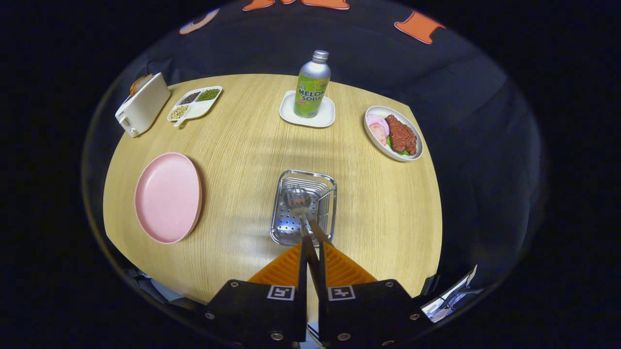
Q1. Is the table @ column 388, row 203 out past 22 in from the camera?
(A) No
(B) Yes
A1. A

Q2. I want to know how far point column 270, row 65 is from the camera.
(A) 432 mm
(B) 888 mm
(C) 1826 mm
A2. A

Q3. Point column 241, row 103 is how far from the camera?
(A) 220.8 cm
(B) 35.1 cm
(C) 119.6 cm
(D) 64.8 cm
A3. B

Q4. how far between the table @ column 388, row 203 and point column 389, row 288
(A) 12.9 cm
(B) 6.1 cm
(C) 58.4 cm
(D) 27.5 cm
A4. D

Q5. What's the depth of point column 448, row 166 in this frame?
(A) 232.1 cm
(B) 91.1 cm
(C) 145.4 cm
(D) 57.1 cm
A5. D

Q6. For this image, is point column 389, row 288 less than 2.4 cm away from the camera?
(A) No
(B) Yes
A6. A

